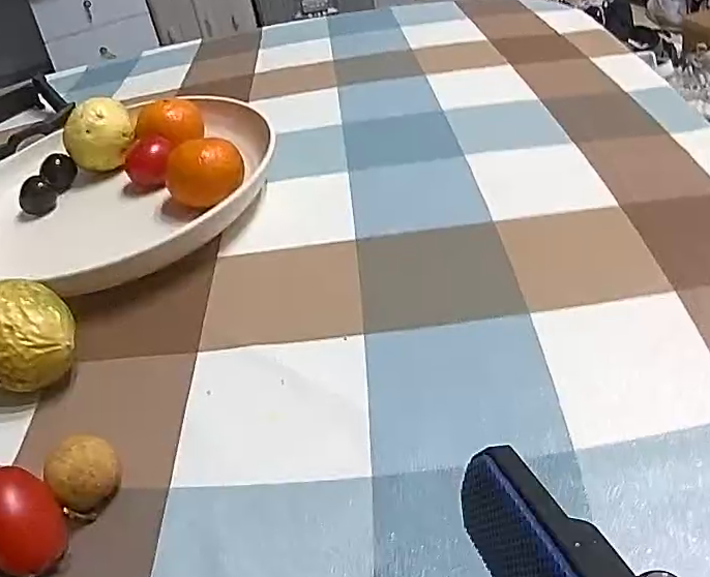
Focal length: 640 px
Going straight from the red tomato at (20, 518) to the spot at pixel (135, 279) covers 5.6 inches.
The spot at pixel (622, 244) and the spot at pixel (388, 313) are 4.7 inches apart.
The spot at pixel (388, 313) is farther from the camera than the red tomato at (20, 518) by 4.0 inches.
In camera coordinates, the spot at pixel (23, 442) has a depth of 8.9 inches.
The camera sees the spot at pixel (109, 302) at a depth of 11.5 inches.
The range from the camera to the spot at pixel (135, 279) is 11.2 inches.
